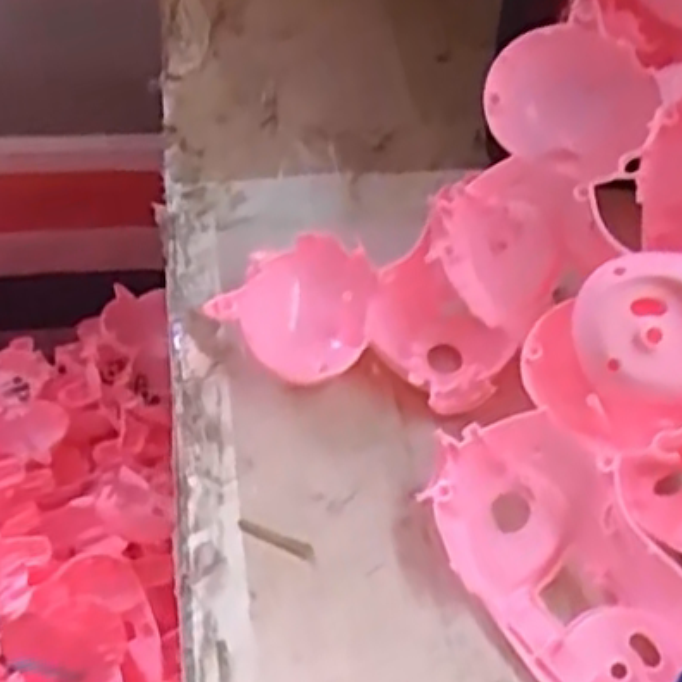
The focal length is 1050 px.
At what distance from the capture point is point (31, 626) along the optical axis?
0.69m

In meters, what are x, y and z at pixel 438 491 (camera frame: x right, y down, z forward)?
(0.036, 0.056, 0.392)

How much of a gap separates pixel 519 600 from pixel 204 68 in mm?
374

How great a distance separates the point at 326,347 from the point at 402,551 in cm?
10.5

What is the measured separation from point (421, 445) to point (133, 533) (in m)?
0.40

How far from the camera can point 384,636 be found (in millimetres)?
383

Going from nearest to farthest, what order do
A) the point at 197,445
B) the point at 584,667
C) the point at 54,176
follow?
the point at 584,667 → the point at 197,445 → the point at 54,176

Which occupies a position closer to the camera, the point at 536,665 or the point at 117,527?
the point at 536,665

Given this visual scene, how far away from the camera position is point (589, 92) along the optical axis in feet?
1.40

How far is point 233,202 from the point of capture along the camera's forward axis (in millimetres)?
540

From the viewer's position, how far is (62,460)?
919 mm

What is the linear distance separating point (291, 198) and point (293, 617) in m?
0.24

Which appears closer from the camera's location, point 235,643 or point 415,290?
point 235,643

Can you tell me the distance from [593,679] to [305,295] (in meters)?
0.20

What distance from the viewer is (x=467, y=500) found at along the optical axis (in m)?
0.41

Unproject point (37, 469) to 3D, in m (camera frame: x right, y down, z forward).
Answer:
(-0.250, 0.105, 0.865)

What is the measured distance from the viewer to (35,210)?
42.19 inches

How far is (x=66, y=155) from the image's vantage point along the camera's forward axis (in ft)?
3.38

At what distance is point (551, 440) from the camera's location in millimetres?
403

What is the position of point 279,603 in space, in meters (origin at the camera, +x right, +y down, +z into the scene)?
(-0.023, 0.097, 0.390)

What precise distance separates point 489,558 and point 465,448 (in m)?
0.04

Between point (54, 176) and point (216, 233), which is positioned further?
point (54, 176)

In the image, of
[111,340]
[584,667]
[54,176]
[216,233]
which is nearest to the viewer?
[584,667]
